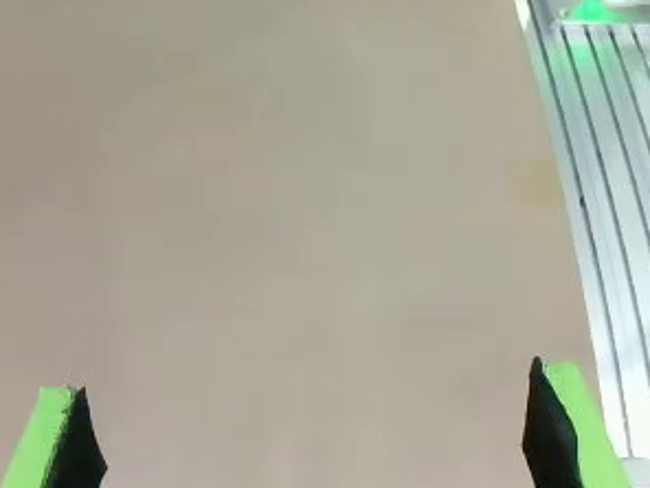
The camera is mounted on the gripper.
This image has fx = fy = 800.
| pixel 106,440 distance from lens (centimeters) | 46.9 |
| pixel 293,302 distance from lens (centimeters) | 52.5 |
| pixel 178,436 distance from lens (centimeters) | 47.4 |
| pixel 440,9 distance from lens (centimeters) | 67.2 |
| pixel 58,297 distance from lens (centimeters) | 51.6 |
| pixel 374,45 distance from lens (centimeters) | 64.5 |
